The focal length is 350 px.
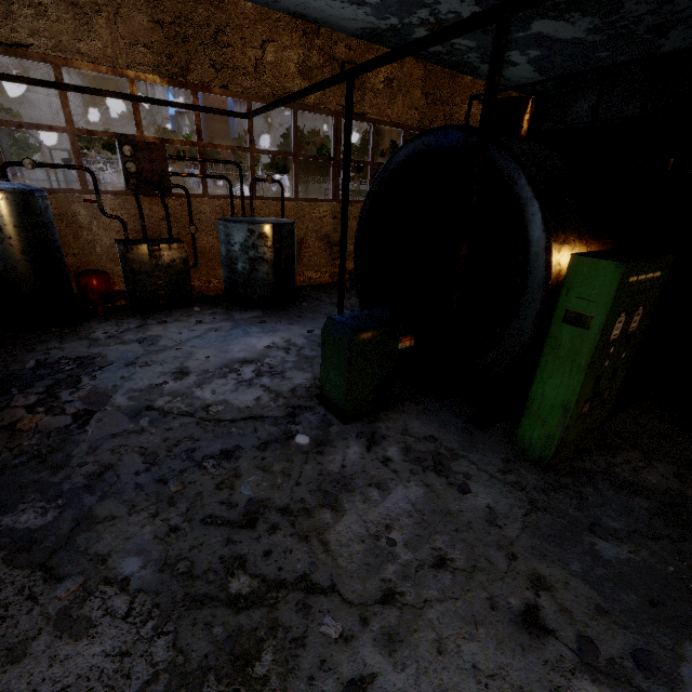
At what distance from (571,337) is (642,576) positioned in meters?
2.17

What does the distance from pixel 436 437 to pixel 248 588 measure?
2762 millimetres

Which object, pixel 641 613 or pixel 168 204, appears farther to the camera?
pixel 168 204

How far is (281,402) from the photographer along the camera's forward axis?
16.9 ft

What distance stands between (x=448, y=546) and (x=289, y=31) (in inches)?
456

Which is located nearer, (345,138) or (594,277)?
(594,277)

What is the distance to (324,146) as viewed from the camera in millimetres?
36625

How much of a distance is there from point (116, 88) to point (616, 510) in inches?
4331

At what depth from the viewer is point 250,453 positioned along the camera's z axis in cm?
414

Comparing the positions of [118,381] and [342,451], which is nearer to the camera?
[342,451]

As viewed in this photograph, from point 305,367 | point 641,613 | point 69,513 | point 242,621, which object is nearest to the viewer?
point 242,621

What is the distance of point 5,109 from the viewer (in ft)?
101

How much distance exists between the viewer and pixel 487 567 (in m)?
3.00

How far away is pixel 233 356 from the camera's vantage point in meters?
6.51

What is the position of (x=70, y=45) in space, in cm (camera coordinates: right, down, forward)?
(-546, -595, 686)

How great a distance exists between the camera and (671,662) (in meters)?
2.43

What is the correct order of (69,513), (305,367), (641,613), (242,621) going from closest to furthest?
(242,621) → (641,613) → (69,513) → (305,367)

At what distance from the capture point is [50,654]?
2.30m

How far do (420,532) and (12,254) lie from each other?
27.4 ft

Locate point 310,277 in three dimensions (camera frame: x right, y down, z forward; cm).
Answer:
(-119, -232, 1171)

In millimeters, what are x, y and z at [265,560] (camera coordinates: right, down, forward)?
(-688, 1834, 2957)

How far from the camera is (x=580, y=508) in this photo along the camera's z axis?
11.9 ft

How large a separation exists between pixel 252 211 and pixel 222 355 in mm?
5046
